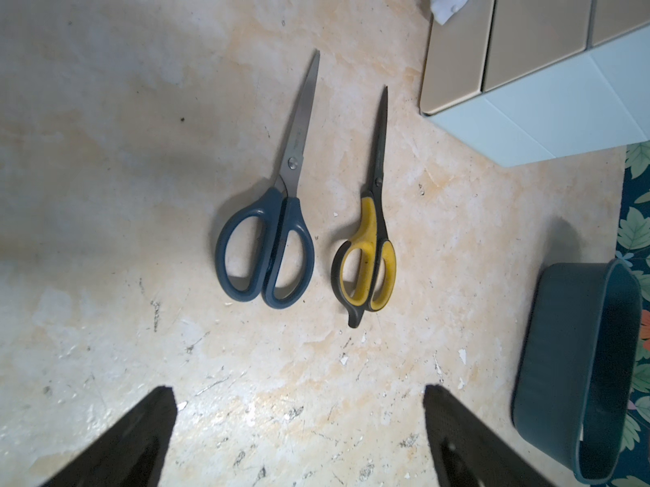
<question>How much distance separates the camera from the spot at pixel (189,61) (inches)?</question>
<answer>6 inches</answer>
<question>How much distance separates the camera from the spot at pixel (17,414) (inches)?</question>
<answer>5 inches</answer>
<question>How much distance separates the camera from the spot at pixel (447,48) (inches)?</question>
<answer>9 inches</answer>
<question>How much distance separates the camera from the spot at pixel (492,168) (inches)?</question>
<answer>12 inches</answer>
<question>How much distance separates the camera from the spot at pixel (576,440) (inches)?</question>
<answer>12 inches</answer>
